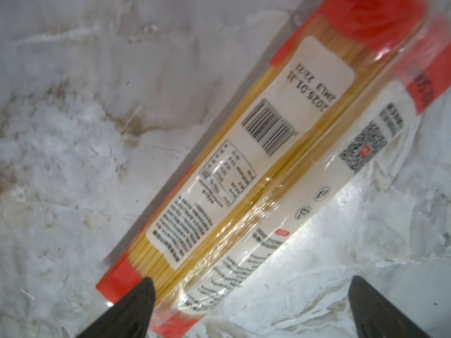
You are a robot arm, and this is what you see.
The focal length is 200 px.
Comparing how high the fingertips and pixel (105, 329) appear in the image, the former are higher.
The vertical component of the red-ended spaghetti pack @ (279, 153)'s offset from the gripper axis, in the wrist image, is 45 millimetres up.
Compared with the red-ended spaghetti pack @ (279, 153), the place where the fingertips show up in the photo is lower.
